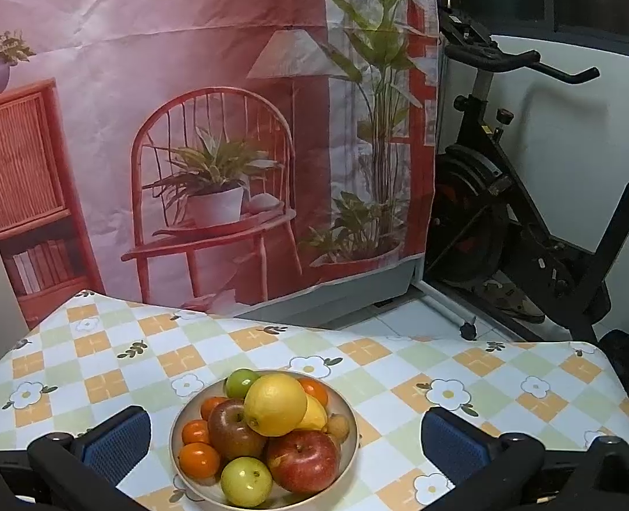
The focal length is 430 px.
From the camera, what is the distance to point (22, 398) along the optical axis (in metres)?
0.47

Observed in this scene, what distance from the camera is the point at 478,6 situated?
1.55 meters

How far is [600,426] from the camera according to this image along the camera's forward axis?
1.372ft

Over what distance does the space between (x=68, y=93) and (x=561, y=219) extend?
1.51m

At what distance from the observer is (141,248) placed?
97.1cm

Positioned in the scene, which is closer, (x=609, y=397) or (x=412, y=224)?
(x=609, y=397)

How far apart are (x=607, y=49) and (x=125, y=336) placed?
1.59m

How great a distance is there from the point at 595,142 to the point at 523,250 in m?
0.46

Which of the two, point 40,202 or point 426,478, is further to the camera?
point 40,202

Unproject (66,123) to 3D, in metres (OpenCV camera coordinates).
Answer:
(-0.507, -0.289, 0.769)

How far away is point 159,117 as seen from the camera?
2.894ft

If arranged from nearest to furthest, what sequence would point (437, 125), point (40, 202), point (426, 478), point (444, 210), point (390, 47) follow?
point (426, 478), point (40, 202), point (390, 47), point (437, 125), point (444, 210)

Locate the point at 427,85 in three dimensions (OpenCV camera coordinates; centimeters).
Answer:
(35.0, -52.5, 122.9)

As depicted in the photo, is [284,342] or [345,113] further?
[345,113]

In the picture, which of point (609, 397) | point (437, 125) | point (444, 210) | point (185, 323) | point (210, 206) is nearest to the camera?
point (609, 397)

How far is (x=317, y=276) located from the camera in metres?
1.29

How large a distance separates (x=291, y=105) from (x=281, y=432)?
86.2cm

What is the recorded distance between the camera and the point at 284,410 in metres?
0.37

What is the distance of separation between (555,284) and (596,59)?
2.449 ft

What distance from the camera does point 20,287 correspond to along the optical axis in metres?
0.82

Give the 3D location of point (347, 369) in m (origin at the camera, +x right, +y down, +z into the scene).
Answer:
(0.043, 0.146, 0.548)

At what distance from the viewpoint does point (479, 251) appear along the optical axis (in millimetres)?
1394

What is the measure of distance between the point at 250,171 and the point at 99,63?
0.45 metres
